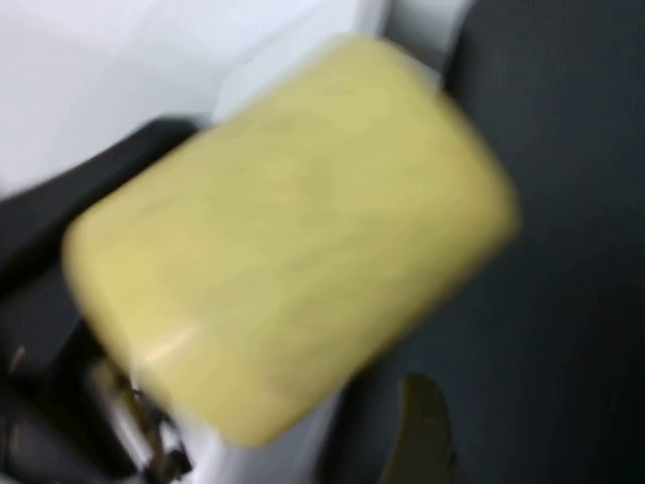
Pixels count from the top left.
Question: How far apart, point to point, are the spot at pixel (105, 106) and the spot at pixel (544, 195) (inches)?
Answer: It's about 30.1 in.

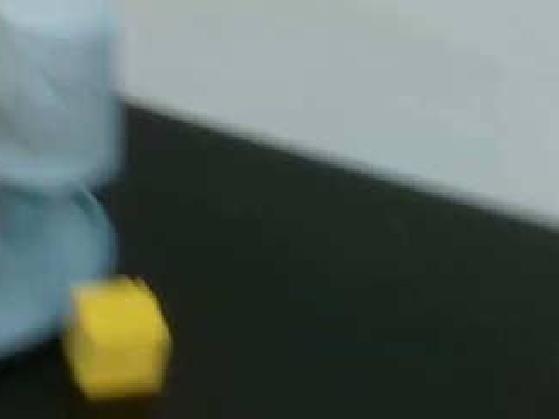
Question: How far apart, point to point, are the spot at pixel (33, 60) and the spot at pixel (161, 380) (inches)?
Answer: It's about 6.3 in.

